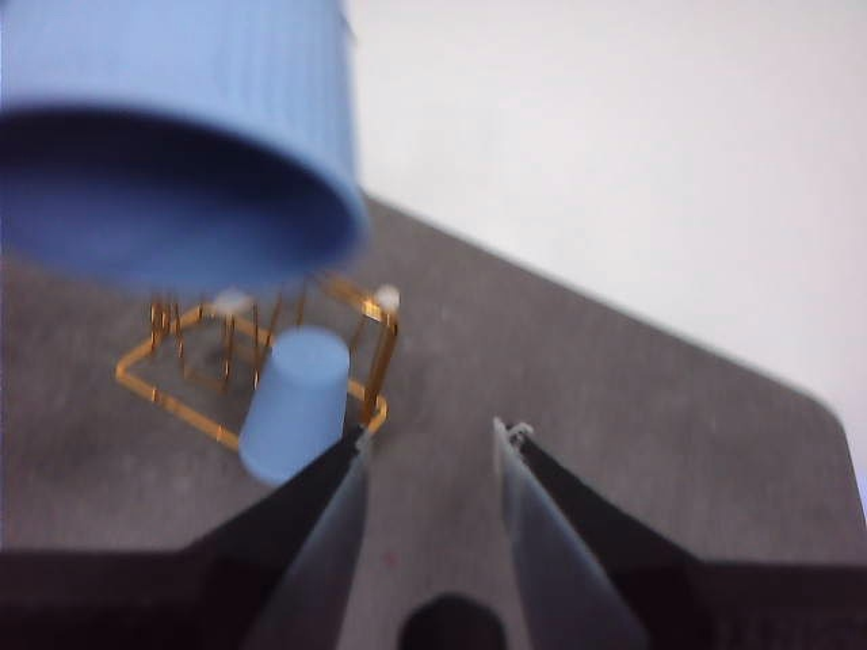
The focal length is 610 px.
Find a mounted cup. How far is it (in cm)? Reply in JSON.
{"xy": [295, 404], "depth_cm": 43.1}
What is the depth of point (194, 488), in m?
0.495
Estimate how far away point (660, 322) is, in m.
0.889
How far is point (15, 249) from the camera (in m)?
0.145
